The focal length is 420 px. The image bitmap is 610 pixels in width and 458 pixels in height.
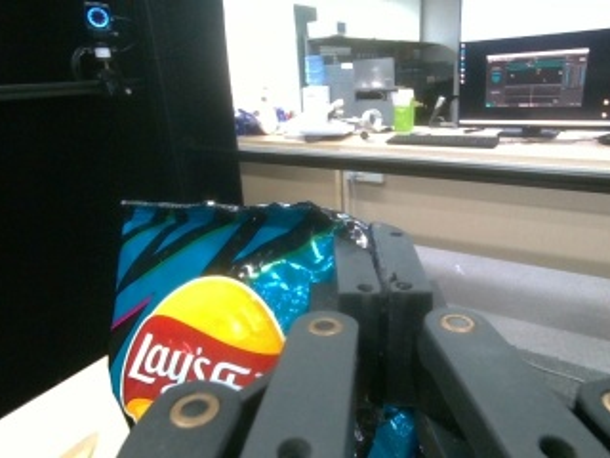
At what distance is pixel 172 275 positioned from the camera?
0.458ft

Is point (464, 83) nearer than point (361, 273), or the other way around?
point (361, 273)

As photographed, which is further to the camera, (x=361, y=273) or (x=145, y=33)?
(x=145, y=33)

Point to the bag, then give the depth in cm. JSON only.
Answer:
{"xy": [214, 315], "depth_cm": 12.3}

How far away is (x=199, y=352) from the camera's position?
4.75 inches

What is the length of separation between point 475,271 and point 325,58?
318.4 cm

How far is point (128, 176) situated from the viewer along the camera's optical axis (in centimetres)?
145.1

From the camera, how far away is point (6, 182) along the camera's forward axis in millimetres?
1164

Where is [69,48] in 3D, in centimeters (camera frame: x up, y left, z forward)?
(54.5, 70.9, 129.0)

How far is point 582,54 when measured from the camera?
1.498m

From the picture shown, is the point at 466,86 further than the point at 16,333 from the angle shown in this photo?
Yes

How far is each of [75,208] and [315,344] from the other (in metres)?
1.444

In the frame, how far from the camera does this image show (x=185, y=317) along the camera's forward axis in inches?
5.04

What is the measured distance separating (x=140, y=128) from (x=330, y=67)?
3.396 meters

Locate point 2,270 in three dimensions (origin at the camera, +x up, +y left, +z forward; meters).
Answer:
(-0.113, 0.830, 1.185)

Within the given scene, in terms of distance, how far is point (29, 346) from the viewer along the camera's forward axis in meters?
1.273

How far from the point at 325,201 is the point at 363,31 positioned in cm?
307.2

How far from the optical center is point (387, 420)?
0.276 feet
